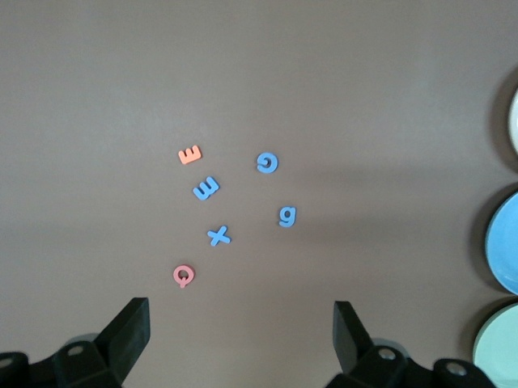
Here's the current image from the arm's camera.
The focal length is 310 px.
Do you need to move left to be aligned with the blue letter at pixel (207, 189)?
Yes.
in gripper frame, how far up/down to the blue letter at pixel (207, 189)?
Up by 4.6 cm.
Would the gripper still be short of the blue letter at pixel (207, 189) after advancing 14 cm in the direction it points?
Yes.
